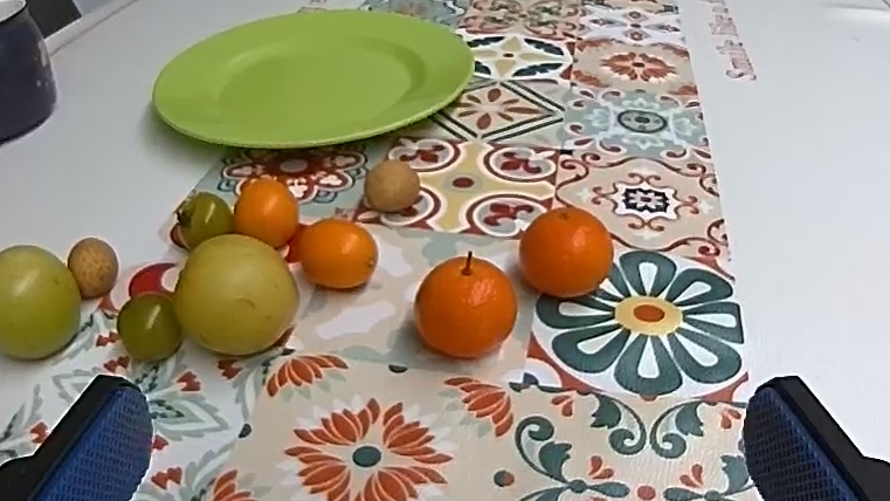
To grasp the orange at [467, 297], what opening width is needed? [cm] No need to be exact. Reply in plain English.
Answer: For the orange at [467, 297], the width is 4 centimetres.
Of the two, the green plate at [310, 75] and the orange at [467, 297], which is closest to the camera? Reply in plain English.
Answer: Looking at the green plate at [310, 75] and the orange at [467, 297], what sits nearer the lens is the orange.
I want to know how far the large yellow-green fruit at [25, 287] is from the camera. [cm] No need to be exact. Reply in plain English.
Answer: In camera coordinates, the large yellow-green fruit at [25, 287] has a depth of 26 centimetres.
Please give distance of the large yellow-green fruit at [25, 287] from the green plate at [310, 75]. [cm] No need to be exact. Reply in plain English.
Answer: Going straight from the large yellow-green fruit at [25, 287] to the green plate at [310, 75] covers 29 centimetres.
